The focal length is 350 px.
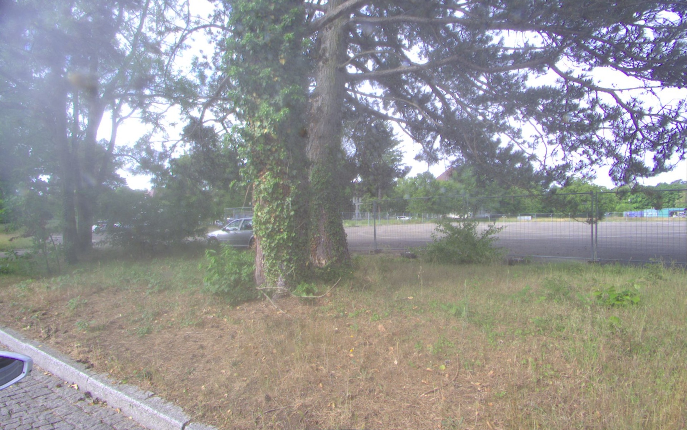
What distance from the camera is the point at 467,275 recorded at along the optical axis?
22.1 feet

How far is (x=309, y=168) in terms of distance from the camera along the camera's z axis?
5535mm

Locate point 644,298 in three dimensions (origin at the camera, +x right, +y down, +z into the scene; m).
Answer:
(3.81, 0.94, 4.46)

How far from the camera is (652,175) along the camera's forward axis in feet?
26.2

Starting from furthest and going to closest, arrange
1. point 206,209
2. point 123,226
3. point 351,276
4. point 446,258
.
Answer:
1. point 206,209
2. point 123,226
3. point 446,258
4. point 351,276

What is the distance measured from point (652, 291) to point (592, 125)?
3543mm

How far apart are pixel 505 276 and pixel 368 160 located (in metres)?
8.26

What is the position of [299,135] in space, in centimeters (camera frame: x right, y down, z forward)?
(-67, -124, 528)

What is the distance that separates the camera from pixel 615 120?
22.4 ft

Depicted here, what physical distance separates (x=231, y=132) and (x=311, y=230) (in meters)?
1.64

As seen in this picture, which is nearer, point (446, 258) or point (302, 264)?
point (302, 264)

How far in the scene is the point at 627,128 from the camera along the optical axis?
7014 mm

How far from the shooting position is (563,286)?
5.48m

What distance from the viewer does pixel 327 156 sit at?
24.3 ft

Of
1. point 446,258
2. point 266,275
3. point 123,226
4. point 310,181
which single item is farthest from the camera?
point 123,226

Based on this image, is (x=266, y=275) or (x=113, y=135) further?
(x=113, y=135)

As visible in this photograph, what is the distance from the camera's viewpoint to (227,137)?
466 centimetres

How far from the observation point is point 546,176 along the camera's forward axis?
10125 mm

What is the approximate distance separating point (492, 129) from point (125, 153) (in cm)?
1283

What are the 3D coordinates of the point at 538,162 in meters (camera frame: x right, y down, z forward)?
(4.72, -1.37, 8.54)

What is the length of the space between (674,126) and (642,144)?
20.9 inches

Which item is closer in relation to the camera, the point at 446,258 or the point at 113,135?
the point at 446,258

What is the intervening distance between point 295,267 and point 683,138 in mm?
7895
